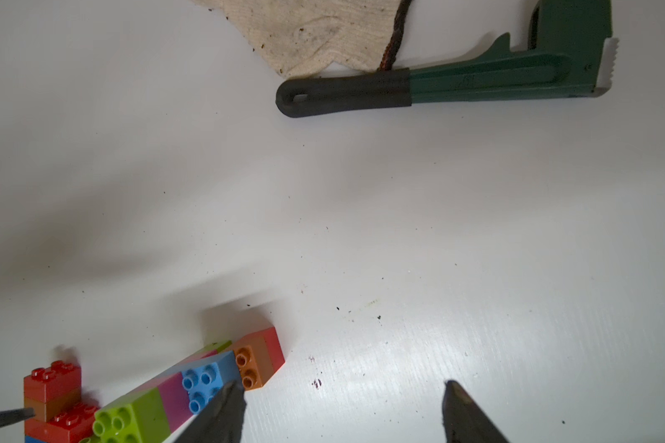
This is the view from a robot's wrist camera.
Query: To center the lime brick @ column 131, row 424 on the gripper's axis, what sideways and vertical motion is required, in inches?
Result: 5.4 inches left, then 3.7 inches down
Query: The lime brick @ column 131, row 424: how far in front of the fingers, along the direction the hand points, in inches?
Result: 2.0 inches
